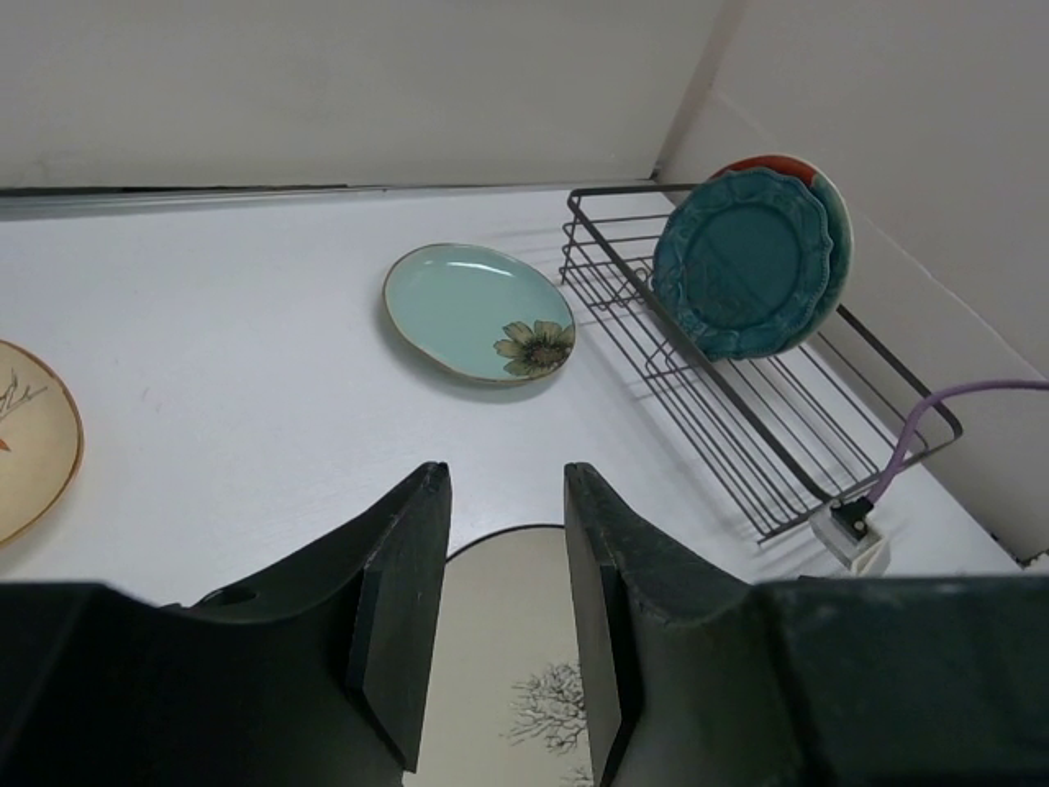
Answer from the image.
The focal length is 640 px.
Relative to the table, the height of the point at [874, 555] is 6.3 inches.
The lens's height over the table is 17.2 inches.
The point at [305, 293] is 0.0 inches above the table.
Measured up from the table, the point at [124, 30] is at 5.6 inches.
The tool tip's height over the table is 12.5 inches.
